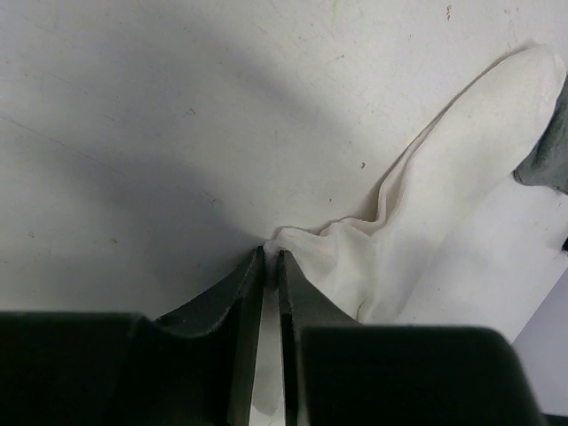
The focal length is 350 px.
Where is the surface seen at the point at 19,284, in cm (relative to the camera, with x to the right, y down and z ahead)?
(-7.8, 2.1, 10.2)

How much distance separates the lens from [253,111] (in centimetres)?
12.0

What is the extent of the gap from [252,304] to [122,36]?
0.09 meters

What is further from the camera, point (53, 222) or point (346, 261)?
point (346, 261)

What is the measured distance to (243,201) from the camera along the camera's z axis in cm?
13.5

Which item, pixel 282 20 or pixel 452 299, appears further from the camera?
pixel 452 299

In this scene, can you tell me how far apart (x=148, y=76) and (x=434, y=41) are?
0.415 ft

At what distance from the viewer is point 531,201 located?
1.056 ft

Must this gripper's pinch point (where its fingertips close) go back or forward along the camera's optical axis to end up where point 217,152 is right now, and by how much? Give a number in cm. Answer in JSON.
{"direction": "back", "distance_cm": 3.0}

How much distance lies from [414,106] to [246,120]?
0.09 m

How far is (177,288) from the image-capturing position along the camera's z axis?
0.14 metres

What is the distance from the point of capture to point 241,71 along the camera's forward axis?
11.1 cm

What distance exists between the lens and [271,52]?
114 mm

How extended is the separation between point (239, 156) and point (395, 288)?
0.471 feet

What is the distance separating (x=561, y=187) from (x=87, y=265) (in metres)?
0.40

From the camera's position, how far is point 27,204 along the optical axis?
0.308ft

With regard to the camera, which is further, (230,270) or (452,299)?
(452,299)

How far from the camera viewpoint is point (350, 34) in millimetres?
128

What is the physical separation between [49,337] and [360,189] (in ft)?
0.50

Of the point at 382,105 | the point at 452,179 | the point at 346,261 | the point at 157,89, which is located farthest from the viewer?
the point at 452,179

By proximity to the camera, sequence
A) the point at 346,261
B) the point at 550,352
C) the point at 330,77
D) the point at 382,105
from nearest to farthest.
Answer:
the point at 330,77, the point at 382,105, the point at 346,261, the point at 550,352

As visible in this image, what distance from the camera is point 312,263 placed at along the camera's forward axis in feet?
0.55

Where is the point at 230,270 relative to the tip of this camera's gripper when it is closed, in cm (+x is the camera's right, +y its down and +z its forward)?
(-1.6, 0.6, -0.2)

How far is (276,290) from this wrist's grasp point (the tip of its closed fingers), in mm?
26

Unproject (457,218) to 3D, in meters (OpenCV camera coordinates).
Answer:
(0.122, 0.002, 0.240)

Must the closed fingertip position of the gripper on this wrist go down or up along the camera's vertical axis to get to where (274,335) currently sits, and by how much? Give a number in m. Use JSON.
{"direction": "down", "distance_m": 0.045}

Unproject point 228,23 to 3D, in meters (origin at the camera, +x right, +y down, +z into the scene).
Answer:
(-0.016, -0.057, 0.102)
